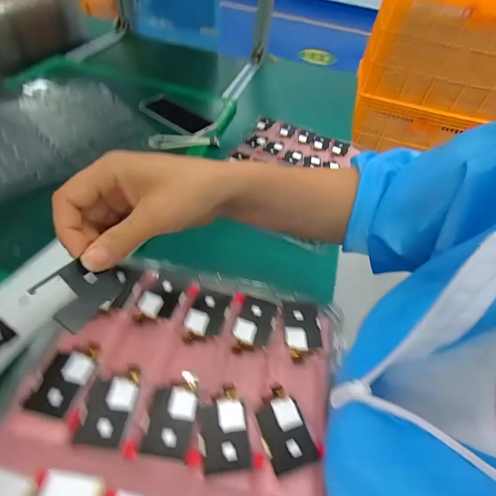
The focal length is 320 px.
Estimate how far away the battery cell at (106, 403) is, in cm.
23.4
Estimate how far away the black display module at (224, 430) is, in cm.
23.4
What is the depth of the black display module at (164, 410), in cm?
23.7
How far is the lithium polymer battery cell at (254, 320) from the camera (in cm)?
29.0
